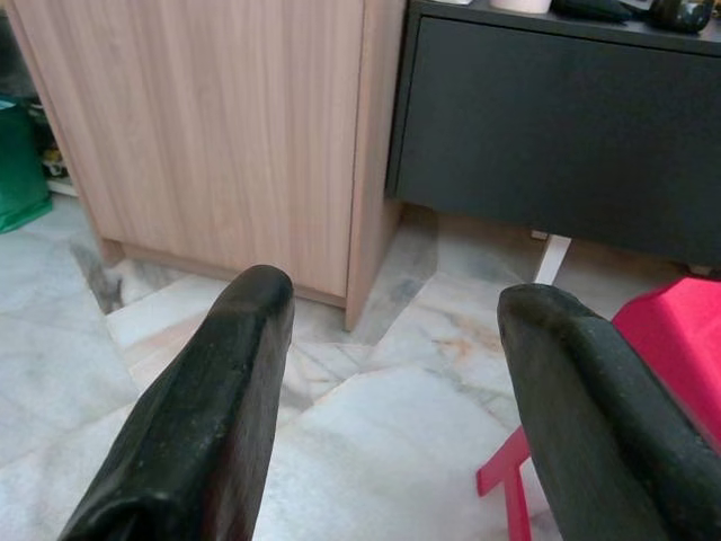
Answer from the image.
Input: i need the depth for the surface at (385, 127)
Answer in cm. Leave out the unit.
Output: 77.5
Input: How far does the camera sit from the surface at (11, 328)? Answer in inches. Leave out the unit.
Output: 33.8
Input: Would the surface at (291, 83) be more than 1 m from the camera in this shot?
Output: No
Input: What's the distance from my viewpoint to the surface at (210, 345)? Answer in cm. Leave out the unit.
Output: 6.8
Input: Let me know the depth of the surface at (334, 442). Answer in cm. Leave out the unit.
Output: 73.0
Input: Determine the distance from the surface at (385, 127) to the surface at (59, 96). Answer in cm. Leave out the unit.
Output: 55.8
